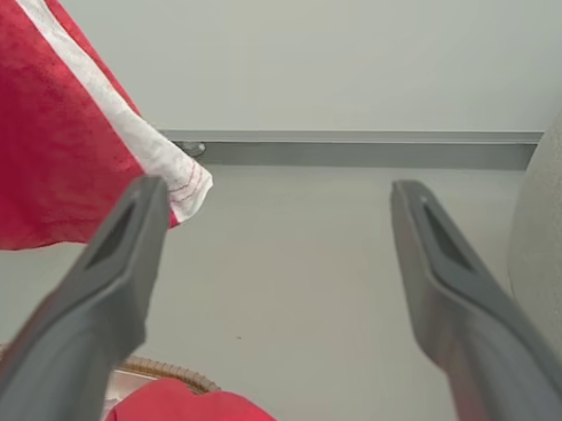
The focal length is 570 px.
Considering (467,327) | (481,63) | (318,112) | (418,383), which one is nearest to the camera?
(467,327)

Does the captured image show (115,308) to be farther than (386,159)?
No

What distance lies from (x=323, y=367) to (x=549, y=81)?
0.445 m

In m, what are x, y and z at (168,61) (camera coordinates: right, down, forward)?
(-0.152, -0.203, 0.744)

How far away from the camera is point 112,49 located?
742 millimetres

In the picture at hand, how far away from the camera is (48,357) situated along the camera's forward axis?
73mm

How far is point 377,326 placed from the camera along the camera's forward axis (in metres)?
0.644

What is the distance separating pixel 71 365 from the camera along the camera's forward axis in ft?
0.242

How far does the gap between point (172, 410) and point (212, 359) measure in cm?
24.6

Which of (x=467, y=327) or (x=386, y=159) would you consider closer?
(x=467, y=327)

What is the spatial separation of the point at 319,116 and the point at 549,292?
0.436 metres

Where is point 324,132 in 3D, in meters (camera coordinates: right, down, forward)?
(0.062, -0.112, 0.794)

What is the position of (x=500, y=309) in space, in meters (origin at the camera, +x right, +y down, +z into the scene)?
(0.030, 0.013, 0.079)

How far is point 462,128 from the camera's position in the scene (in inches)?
30.03

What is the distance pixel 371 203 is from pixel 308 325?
21.6 cm

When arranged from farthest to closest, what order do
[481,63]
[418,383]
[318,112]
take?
[318,112] > [481,63] > [418,383]

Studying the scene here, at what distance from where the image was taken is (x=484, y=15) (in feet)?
2.132

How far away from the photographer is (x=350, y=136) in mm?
792

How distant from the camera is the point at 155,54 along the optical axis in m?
0.741

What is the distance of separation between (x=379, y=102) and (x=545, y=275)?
15.26 inches

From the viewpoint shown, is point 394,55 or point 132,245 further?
point 394,55

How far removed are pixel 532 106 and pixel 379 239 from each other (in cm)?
26.3

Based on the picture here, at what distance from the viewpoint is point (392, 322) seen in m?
0.646
